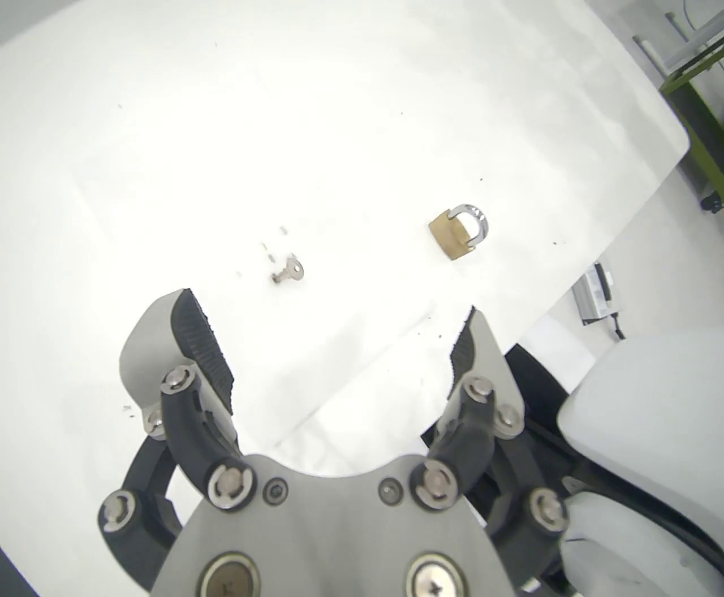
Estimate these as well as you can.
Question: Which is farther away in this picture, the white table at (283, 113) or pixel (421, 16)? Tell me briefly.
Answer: I think pixel (421, 16).

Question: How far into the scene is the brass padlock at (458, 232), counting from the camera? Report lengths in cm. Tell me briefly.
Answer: It's about 24.4 centimetres away.

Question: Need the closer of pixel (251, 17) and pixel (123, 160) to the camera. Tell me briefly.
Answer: Should be pixel (123, 160).

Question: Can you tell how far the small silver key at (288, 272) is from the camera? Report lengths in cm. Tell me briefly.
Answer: 24.5 centimetres.

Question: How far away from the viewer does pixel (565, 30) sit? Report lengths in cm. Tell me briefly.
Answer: That's 34.9 centimetres.

